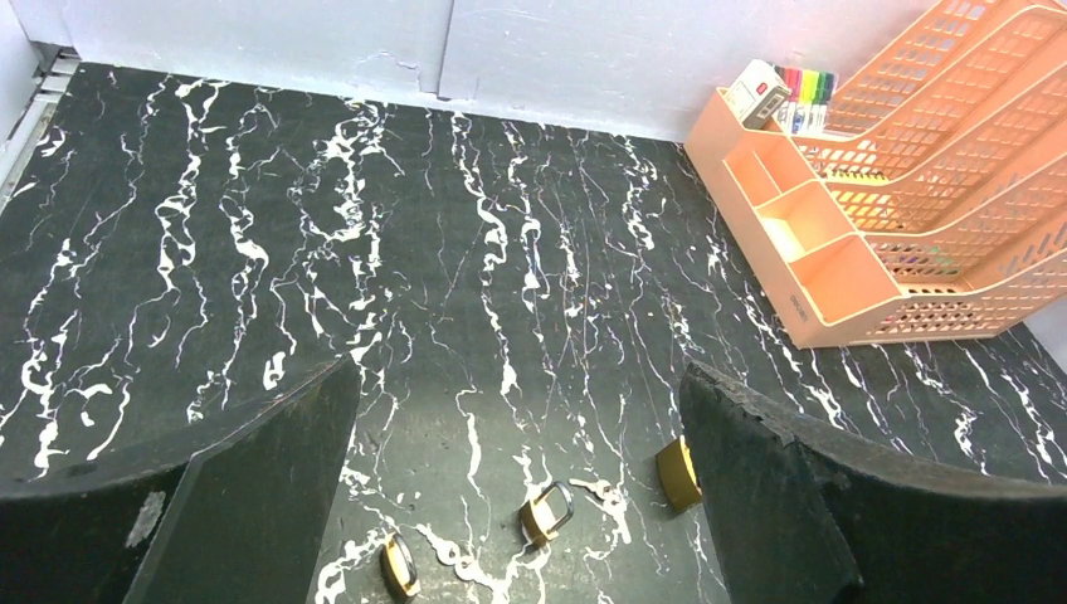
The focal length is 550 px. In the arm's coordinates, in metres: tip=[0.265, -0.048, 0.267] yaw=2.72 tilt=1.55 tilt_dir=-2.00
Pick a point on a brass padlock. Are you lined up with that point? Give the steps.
Brass padlock: at (539, 519)
Going straight down, the gripper lands at: (407, 575)
Offset right in the picture ≈ 0.080 m
Offset up in the picture ≈ 0.035 m
Picture right, in the arm's axes = (cos(yaw), sin(yaw)) = (cos(2.72), sin(2.72)) = (-0.912, 0.409)
Picture up, in the arm's axes = (-sin(yaw), cos(yaw)) = (-0.409, -0.912)
Move = offset right * picture right + offset up * picture up = 0.080 * (-0.912, 0.409) + 0.035 * (-0.409, -0.912) = (-0.087, 0.001) m
New position = tip + move = (0.265, -0.048) + (-0.087, 0.001) = (0.178, -0.047) m
Length of the move = sqrt((-0.087)^2 + 0.001^2) = 0.087 m
Lined up (within 0.02 m)? 0.087 >= 0.02, so no
